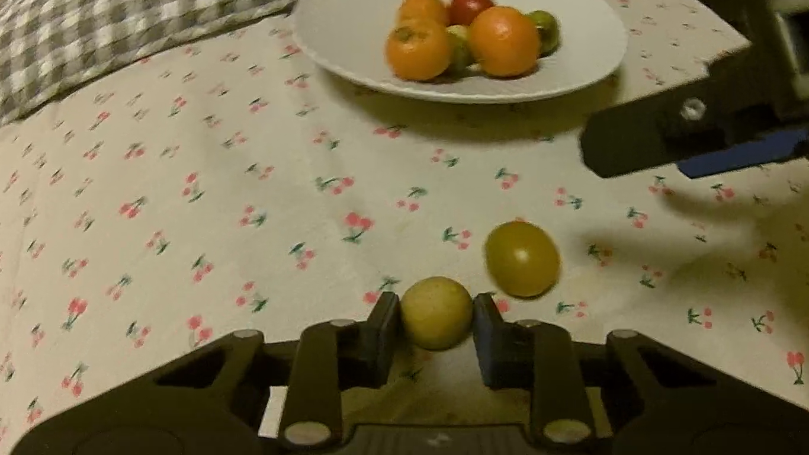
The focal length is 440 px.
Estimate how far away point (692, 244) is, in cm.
19.2
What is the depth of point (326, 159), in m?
0.221
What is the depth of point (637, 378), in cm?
7.3
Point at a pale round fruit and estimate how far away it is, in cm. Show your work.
Pixel: (437, 305)
Edges: (434, 276), (439, 349)
Size in the image = √((439 - 434)² + (349 - 276)²) = 73 px
Actual size ≈ 2.5 cm
Distance = focal length · actual size / size in the image = 440 · 2.5 / 73 = 15.1 cm
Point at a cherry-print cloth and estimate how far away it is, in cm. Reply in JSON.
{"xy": [217, 188], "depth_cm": 20.4}
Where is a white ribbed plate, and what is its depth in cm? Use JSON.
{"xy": [345, 19], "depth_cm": 27.1}
